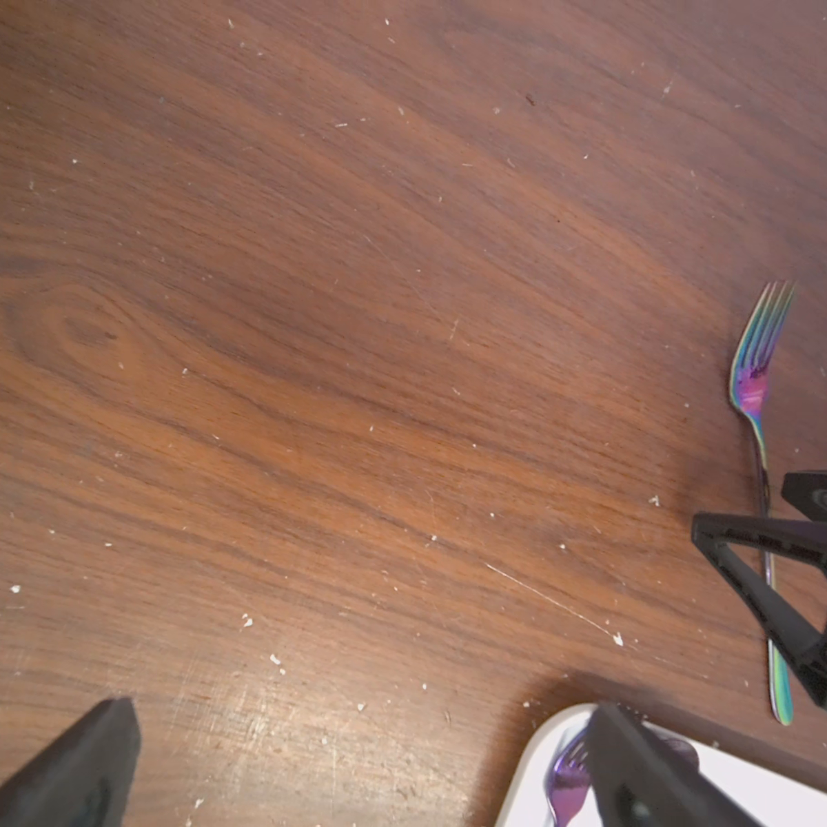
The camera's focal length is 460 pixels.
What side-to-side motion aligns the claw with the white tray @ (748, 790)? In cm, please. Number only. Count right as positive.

+21.2

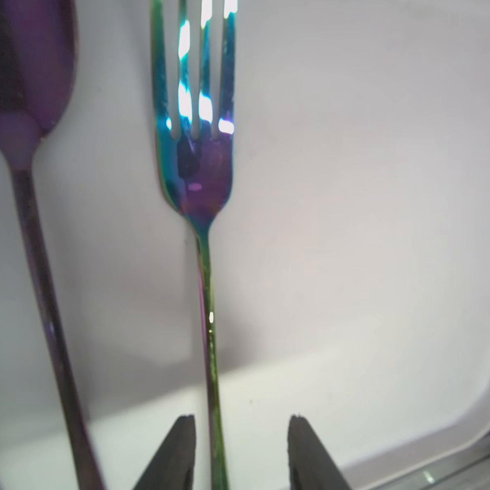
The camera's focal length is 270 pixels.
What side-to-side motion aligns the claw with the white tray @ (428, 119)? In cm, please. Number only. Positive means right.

+8.2

